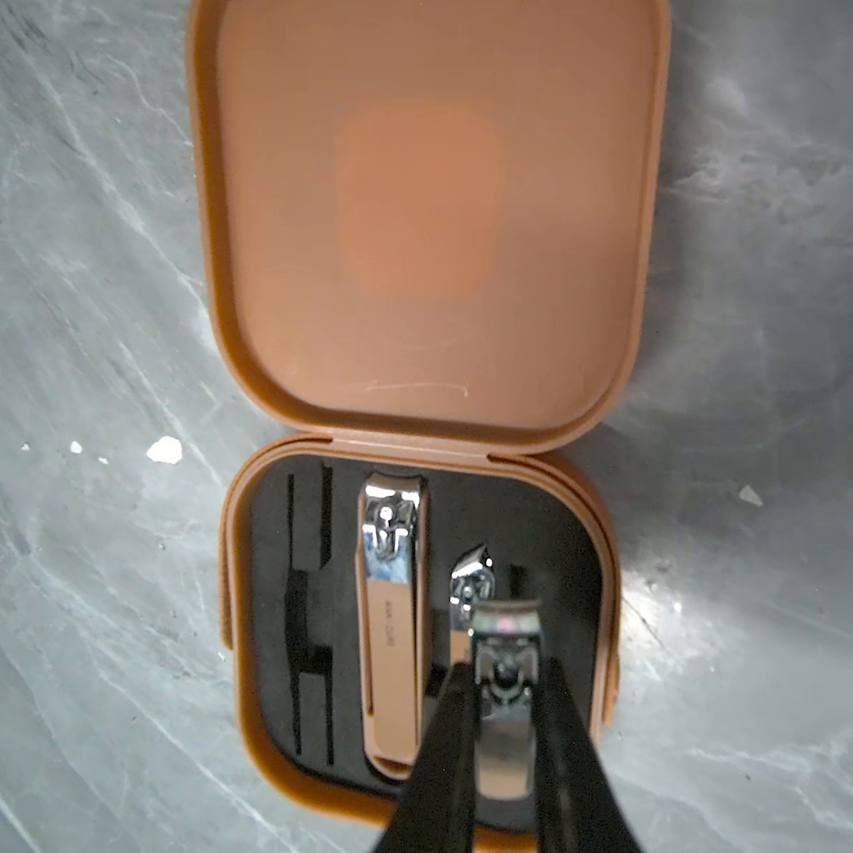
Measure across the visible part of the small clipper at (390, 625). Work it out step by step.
Real size ≈ 1.8 cm
Edges: (361, 627), (428, 624)
Size in the image = sqrt((428 - 361)^2 + (627 - 624)^2) = 67 px
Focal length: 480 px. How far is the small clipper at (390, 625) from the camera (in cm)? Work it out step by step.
Distance = focal length * real size / size in the image = 480 * 1.8 / 67 = 12.9 cm
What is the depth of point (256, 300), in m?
0.120
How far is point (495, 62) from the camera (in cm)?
10.2
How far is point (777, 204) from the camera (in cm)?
11.2
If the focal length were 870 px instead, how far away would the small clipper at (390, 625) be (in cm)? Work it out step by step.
Distance = focal length * real size / size in the image = 870 * 1.8 / 67 = 23.4 cm
